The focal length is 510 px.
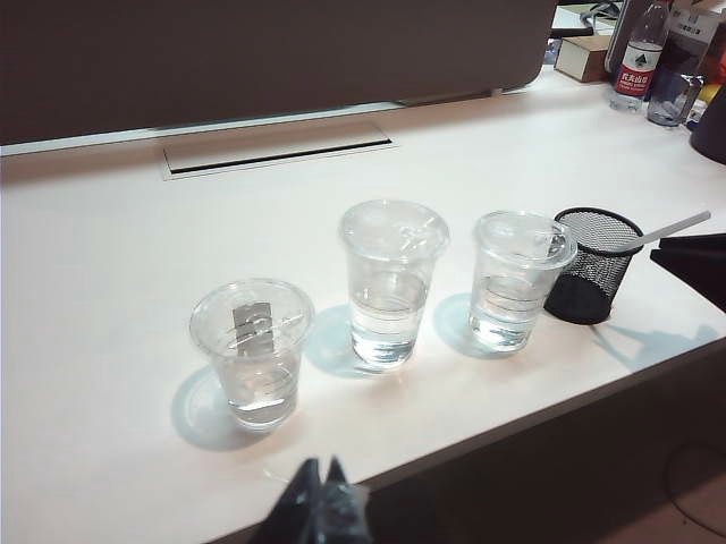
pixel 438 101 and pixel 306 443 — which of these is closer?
pixel 306 443

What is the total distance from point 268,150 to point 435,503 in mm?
843

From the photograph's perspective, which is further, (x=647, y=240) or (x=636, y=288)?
(x=636, y=288)

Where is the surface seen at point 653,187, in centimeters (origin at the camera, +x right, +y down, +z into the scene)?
(45.4, -13.9, 83.6)

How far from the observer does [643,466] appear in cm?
125.2

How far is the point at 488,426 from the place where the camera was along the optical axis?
0.46 meters

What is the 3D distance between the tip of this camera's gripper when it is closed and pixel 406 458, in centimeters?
36.2

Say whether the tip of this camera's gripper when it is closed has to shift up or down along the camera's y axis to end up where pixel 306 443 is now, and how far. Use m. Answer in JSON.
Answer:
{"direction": "down", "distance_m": 0.108}

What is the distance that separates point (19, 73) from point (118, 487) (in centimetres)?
63.7

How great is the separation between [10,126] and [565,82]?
3.671 feet

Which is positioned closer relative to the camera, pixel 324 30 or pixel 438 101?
pixel 324 30

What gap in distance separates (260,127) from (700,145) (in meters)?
0.81

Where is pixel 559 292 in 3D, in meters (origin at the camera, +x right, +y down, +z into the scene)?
(0.207, 0.022, 0.572)

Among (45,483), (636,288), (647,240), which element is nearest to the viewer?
(45,483)

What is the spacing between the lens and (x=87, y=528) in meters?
0.38

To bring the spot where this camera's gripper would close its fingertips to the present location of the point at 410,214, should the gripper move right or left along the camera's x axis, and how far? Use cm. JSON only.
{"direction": "right", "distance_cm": 4.3}

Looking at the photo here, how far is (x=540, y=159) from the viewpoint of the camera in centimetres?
89.4

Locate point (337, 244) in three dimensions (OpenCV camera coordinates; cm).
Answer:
(-4.6, -3.8, 66.9)

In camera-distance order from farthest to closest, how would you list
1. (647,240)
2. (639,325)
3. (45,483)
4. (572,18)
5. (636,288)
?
(572,18)
(636,288)
(639,325)
(647,240)
(45,483)

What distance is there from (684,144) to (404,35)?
56.4 cm

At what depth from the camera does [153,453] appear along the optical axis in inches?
16.79

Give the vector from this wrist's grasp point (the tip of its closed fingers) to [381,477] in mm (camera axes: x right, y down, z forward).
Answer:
(17, 130, 330)

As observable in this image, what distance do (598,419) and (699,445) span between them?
9.63 inches

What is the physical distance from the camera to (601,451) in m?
1.28

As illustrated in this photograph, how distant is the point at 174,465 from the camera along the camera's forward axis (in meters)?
0.42

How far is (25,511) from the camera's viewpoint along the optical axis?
1.257 ft

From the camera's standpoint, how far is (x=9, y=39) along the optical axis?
0.70 meters
